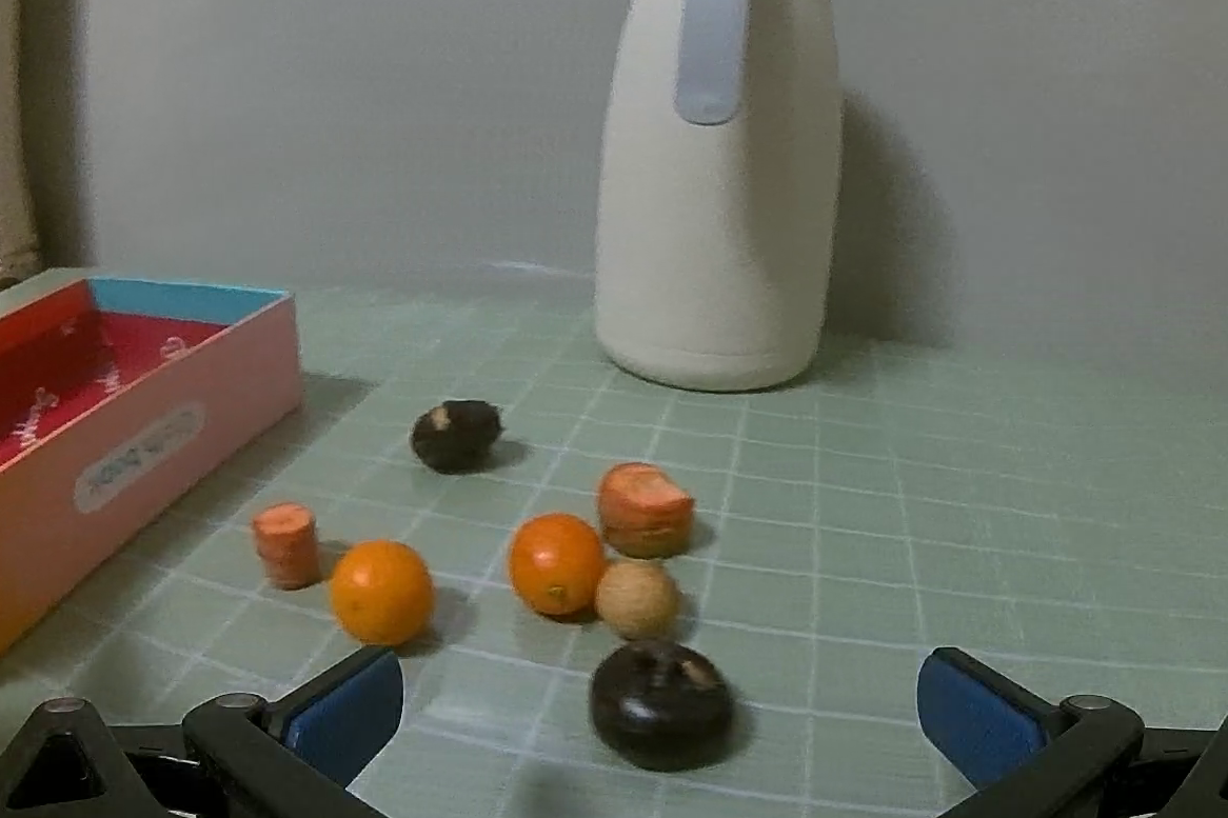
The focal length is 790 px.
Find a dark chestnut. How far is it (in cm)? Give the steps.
Location: (660, 703)
Edges: (590, 704), (733, 704)
Apparent span = 733 − 590 = 143 px
Real span ≈ 3.7 cm
Distance from the camera = focal length × real span / apparent span = 790 × 3.7 / 143 = 20.4 cm
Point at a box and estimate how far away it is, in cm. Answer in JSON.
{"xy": [139, 423], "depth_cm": 25.5}
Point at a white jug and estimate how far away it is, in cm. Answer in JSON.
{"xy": [718, 172], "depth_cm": 35.2}
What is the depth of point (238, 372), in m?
0.31
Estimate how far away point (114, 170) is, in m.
0.60
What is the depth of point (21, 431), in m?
0.32
